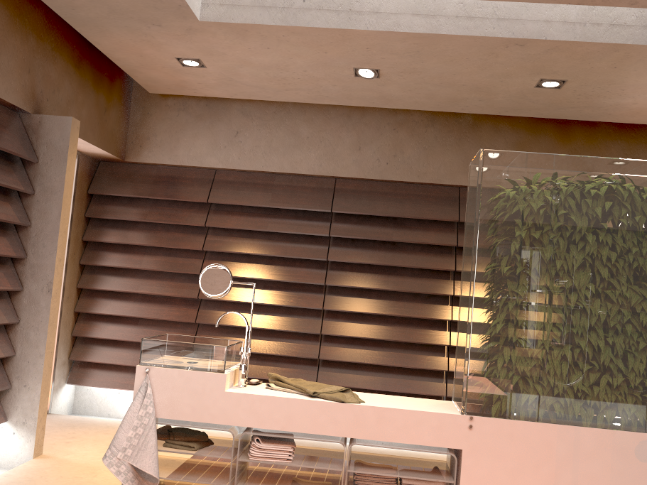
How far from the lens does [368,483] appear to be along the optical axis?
2.93 m

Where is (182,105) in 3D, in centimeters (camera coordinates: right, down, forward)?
(-114, -111, 514)

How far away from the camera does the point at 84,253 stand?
16.7ft

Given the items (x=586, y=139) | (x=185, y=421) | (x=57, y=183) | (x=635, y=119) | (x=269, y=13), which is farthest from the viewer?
(x=586, y=139)

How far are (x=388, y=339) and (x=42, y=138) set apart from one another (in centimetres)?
274

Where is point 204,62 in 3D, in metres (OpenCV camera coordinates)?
(-0.77, -1.16, 4.11)

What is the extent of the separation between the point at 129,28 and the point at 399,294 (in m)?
2.65

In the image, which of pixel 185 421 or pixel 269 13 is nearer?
pixel 185 421

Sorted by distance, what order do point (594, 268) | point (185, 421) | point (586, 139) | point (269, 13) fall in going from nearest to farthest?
point (594, 268), point (185, 421), point (269, 13), point (586, 139)

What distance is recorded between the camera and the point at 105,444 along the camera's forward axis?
406 centimetres

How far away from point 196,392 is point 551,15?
260 centimetres

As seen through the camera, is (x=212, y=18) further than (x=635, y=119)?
No

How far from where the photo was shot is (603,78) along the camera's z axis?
3.73 metres

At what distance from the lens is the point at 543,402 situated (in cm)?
275

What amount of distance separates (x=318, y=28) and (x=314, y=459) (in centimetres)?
221

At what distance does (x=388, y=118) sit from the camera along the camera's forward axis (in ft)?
16.3

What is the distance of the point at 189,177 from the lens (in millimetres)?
5119

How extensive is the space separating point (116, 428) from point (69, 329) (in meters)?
0.96

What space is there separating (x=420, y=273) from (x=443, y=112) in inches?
50.2

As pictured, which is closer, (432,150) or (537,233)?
(537,233)

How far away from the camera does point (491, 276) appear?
9.23ft

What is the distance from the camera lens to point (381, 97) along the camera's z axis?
4.49 meters

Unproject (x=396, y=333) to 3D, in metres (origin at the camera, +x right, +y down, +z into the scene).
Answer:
(0.56, 0.69, 4.78)
